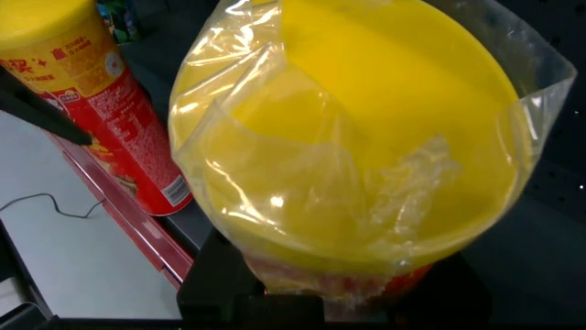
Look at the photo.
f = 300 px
Q: Is the camera more than 3 inches away from the spot at (102, 92)?
A: yes
Q: How far back from the lens is the spot at (567, 295)? (Unit: inches) Roughly is fine. Just the number.
A: 11
Q: Which of the spot at (48, 205) and the spot at (569, 299) is at the front, depth-wise?
A: spot at (569, 299)
